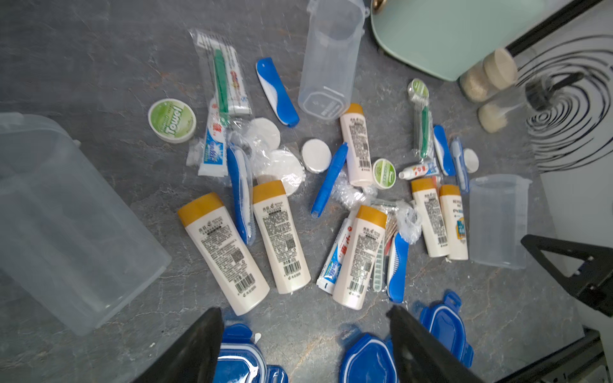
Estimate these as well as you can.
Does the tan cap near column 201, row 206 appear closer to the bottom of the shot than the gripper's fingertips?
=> No.
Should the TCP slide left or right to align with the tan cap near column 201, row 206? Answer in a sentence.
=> The lateral correction needed for the tan cap near column 201, row 206 is to the left.
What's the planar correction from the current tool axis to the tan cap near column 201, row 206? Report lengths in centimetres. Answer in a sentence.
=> In the end effector's frame, pointing the fingers straight at the tan cap near column 201, row 206 calls for a shift of 10.4 centimetres to the left and 2.0 centimetres down.
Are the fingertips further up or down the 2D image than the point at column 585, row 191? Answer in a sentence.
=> In the 2D image, the fingertips appear further down.
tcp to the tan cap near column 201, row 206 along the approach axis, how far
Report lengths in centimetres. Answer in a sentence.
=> For the fingertips to be even with the tan cap near column 201, row 206, the arm must advance 12.6 centimetres.
